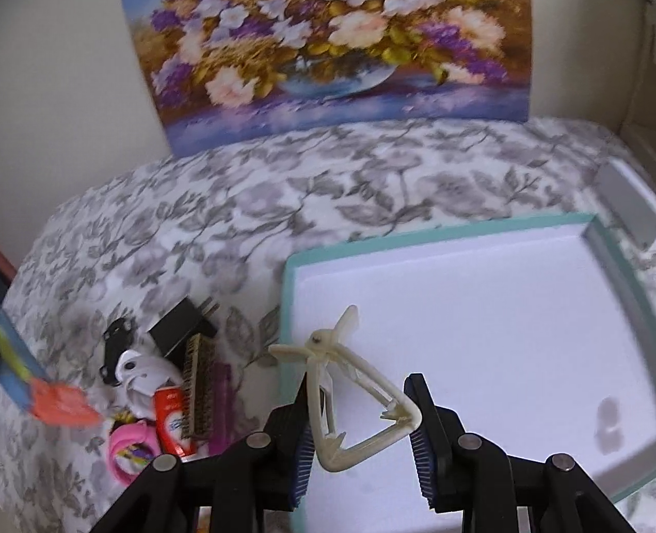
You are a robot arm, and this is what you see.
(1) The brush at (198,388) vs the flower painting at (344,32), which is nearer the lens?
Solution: That's the brush.
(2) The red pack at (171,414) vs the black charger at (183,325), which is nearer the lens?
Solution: That's the red pack.
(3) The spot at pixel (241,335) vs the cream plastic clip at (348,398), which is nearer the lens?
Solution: That's the cream plastic clip at (348,398).
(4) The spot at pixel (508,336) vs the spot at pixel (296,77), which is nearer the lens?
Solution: That's the spot at pixel (508,336).
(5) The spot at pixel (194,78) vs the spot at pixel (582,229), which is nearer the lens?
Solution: That's the spot at pixel (582,229).
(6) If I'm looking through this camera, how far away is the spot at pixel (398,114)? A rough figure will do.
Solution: Maybe 41 centimeters.
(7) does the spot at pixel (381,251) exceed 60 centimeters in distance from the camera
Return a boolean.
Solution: False
